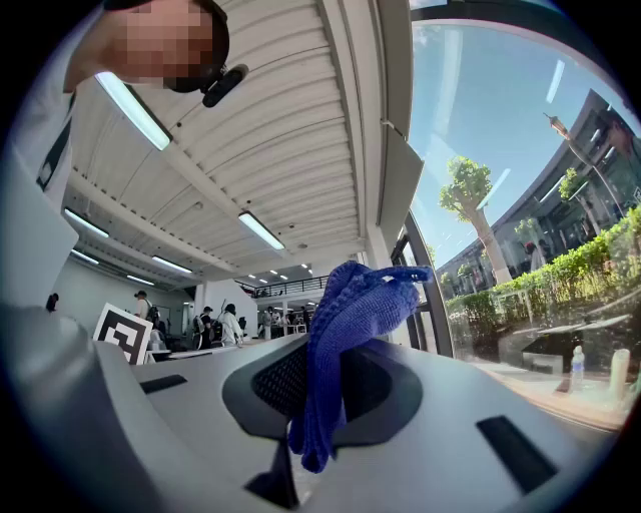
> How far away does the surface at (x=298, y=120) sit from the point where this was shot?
128.5 centimeters.
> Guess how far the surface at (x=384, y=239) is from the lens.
256.2 centimeters.
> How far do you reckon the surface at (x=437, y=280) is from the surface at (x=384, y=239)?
142.1 centimeters.
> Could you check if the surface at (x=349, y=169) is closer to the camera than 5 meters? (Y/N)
Y.
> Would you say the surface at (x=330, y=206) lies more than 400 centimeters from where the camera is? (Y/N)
N.
